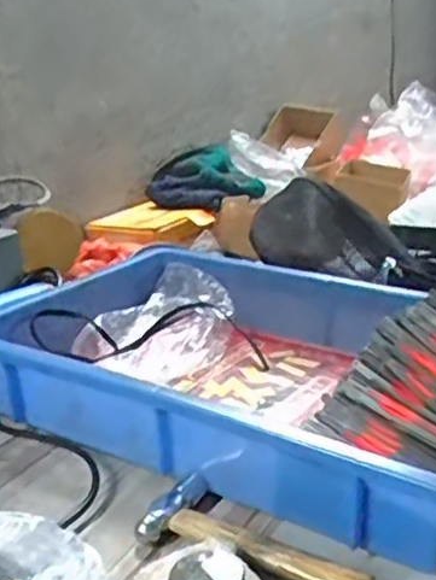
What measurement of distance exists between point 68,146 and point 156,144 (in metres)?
0.19

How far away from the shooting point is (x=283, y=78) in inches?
54.06

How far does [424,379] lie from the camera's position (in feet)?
1.64

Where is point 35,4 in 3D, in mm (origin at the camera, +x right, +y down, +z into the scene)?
(-216, -340, 894)

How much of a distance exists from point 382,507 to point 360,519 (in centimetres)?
1.8

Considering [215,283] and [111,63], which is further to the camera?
[111,63]

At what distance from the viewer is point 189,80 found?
4.268ft

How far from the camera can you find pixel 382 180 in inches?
45.90

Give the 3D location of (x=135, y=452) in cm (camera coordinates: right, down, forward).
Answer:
(-6.1, 12.0, 52.5)

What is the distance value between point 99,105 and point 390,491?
28.99 inches

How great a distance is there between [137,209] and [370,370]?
2.110 feet

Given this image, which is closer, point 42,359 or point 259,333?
point 42,359

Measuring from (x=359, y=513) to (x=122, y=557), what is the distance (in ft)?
0.49

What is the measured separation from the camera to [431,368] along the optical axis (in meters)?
0.51

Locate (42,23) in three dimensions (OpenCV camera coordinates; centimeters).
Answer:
(-21.2, -32.3, 90.8)

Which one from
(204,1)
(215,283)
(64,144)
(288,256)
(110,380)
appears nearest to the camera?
(110,380)

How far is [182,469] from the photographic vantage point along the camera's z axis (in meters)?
0.50

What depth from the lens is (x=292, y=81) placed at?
1.38 meters

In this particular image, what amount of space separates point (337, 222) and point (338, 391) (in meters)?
0.36

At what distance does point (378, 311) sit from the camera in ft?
2.20

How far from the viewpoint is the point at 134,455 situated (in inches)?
20.81

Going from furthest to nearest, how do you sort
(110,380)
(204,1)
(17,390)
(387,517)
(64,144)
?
(204,1) → (64,144) → (17,390) → (110,380) → (387,517)

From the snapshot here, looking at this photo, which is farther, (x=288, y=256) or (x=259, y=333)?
(x=288, y=256)
